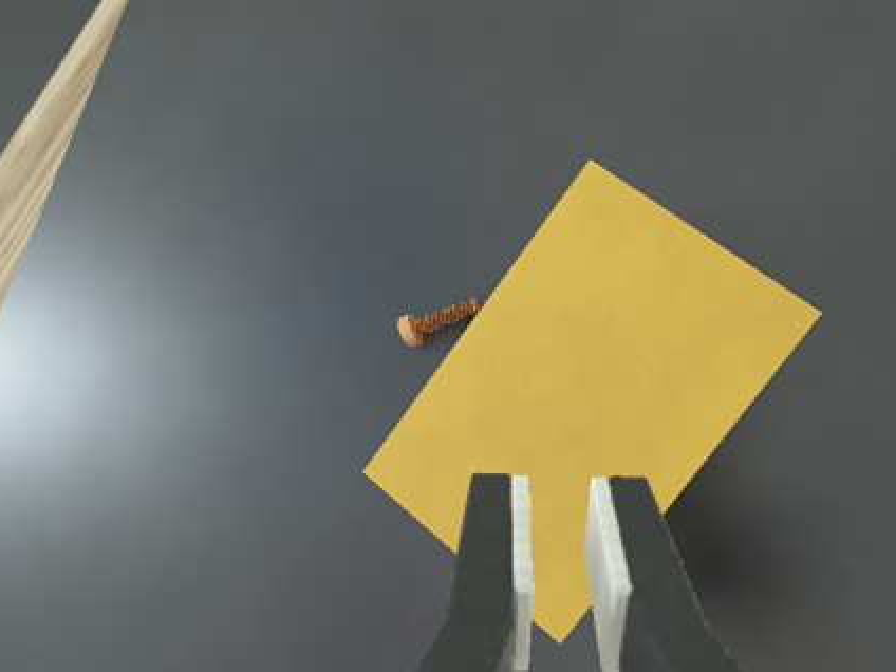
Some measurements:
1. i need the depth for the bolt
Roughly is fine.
21 centimetres
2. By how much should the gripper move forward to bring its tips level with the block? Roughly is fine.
5 centimetres
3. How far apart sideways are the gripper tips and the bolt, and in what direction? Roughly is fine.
Left: 3 centimetres
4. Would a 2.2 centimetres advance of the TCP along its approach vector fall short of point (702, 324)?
Yes
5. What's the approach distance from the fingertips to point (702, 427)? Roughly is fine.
4 centimetres
